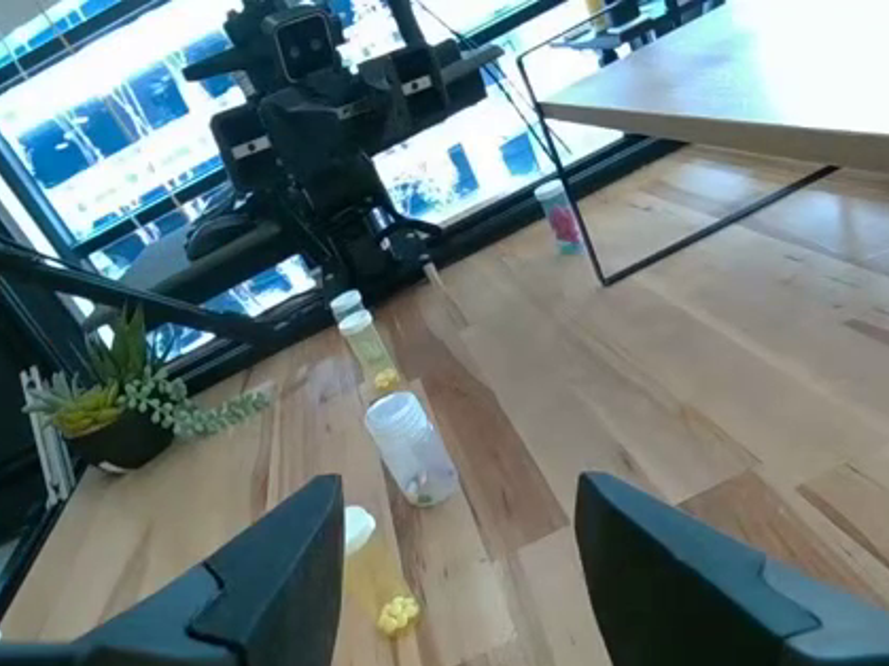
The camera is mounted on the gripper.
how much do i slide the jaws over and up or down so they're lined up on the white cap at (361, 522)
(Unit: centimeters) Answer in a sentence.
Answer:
The in-plane displacement between the gripper axis and the white cap at (361, 522) amounts to 3.1 centimeters left and 10.6 centimeters down.
